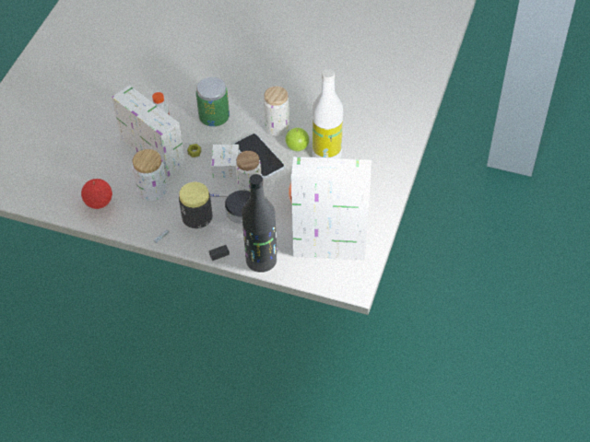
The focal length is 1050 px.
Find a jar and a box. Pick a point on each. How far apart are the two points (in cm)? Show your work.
Jar: pixel (195, 205), depth ≈ 252.7 cm
Box: pixel (148, 128), depth ≈ 260.9 cm
Difference across the image ≈ 23.0 cm
Depth difference = 260.9 - 252.7 = 8.2 cm
Distance = sqrt(difference across the image^2 + depth difference^2) = sqrt(23.0^2 + 8.2^2) = 24.4 cm
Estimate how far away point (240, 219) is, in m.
2.590
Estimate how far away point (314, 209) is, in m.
2.390
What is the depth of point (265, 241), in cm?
242.3
